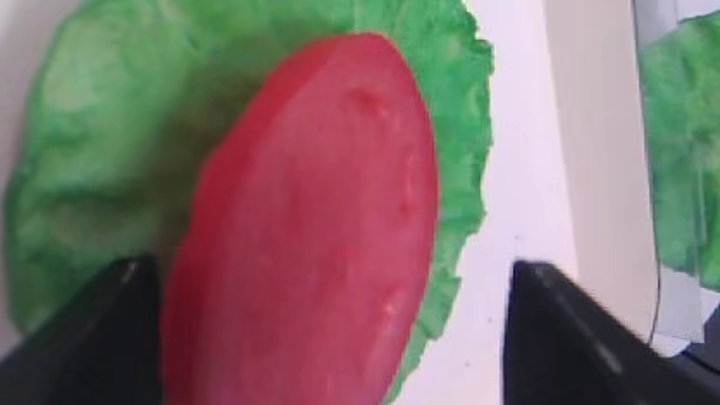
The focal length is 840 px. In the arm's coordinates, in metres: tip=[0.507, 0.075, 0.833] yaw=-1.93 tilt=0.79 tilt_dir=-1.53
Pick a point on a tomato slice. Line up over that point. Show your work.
Tomato slice: at (302, 264)
Where the gripper would land: (271, 271)
Error right in the picture ≈ 0.008 m
Error up in the picture ≈ 0.000 m
Picture right, in the arm's axes = (cos(yaw), sin(yaw)) = (cos(-1.93), sin(-1.93)) = (-0.352, -0.936)
Picture up, in the arm's axes = (-sin(yaw), cos(yaw)) = (0.936, -0.352)
Move = error right × picture right + error up × picture up = 0.008 × (-0.352, -0.936) + 0.000 × (0.936, -0.352) = (-0.003, -0.007) m
Goal = tip + move = (0.507, 0.075) + (-0.003, -0.007) = (0.504, 0.068) m
Length of the move = √((-0.003)² + (-0.007)²) = 0.008 m
Lined up before moving (within 0.02 m)? 0.008 < 0.02, so yes
